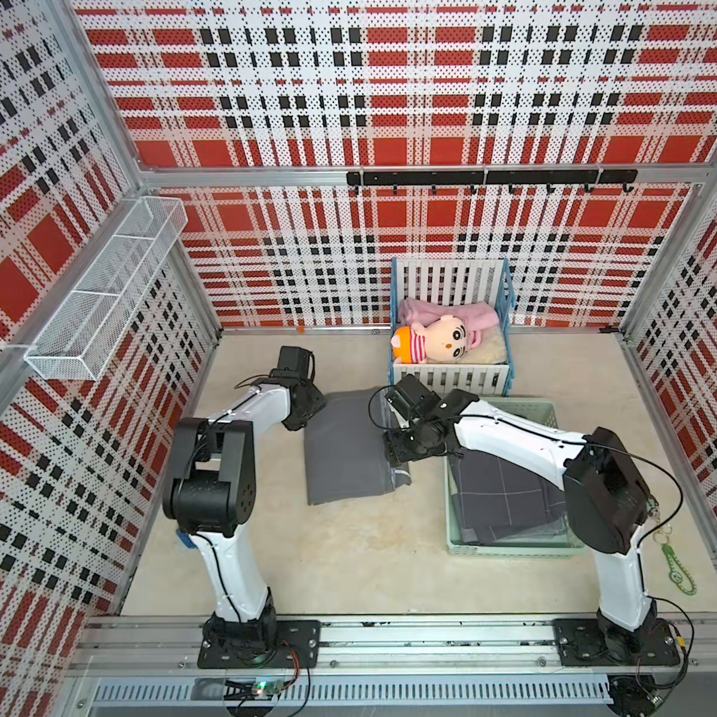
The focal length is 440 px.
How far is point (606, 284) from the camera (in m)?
1.173
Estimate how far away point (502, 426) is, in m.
0.597
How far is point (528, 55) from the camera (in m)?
0.765
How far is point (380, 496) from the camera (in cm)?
91.2
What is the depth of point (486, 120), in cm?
85.2
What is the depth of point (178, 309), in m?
1.109
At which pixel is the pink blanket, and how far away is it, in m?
(411, 311), 1.083 m
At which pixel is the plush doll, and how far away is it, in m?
(445, 339), 1.013 m
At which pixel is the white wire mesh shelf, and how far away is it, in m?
(78, 340), 0.699 m
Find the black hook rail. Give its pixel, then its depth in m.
(590, 178), 0.910 m
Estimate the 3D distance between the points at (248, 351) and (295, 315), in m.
0.169
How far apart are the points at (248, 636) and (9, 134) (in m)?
0.809
